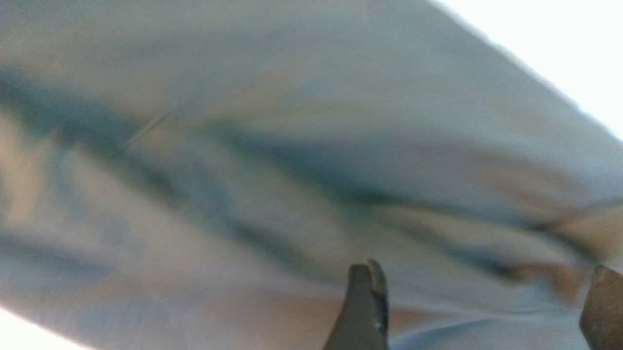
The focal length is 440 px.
In camera coordinates, point (519, 57) has a depth of 19.0cm.
The estimated depth of point (600, 20) from the camera is 18.6cm.
From the look of it, point (604, 52) is 18.7cm from the camera.
